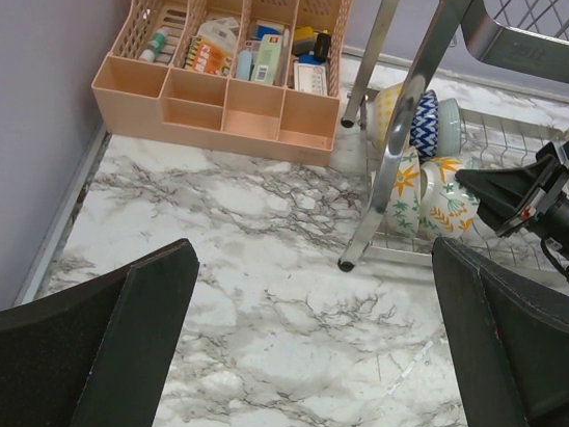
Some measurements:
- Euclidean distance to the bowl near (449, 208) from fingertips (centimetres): 36.9
